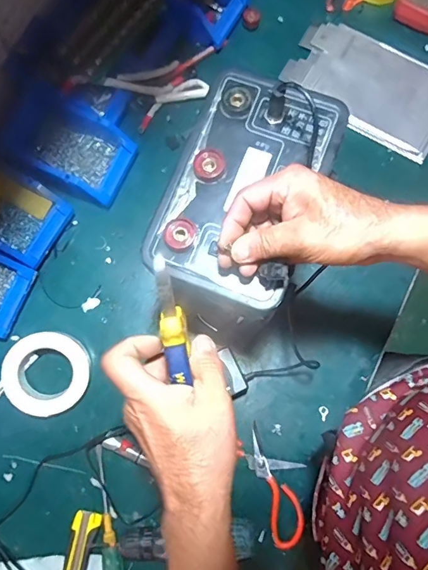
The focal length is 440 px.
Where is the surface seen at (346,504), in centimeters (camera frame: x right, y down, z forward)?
(11.0, 18.2, 36.0)

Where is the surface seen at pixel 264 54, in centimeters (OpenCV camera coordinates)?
(9.2, -41.4, 78.9)

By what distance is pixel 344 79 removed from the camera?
0.74 m

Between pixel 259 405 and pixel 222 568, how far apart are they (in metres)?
0.38

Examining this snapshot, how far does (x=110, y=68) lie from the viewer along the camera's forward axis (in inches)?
27.99

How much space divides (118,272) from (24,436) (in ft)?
0.93

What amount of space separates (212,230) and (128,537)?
465 mm

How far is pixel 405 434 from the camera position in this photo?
0.34 m

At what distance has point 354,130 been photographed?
2.430ft

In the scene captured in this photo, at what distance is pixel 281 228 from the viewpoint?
352mm

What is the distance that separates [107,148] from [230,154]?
35.3cm

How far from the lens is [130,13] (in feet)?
2.22

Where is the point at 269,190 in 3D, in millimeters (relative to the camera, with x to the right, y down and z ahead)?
(44, -75, 348)

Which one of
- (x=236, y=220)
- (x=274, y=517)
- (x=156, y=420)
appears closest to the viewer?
(x=156, y=420)

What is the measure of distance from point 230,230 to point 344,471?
0.24 meters

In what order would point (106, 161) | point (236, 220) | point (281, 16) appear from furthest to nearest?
point (281, 16)
point (106, 161)
point (236, 220)

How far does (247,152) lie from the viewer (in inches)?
16.98

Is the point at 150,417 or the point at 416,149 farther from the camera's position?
the point at 416,149

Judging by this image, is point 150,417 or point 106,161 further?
point 106,161

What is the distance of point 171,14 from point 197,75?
0.10m

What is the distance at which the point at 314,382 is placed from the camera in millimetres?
677

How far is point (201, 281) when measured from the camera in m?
0.41

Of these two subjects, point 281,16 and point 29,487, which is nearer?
point 29,487
